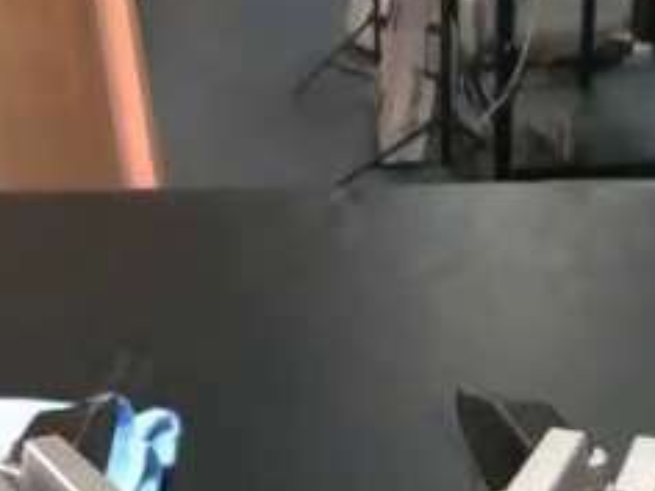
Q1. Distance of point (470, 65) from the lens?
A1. approx. 2.54m

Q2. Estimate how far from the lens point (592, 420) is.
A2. approx. 0.45m

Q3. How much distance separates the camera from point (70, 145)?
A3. approx. 2.17m

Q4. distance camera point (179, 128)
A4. approx. 3.37m

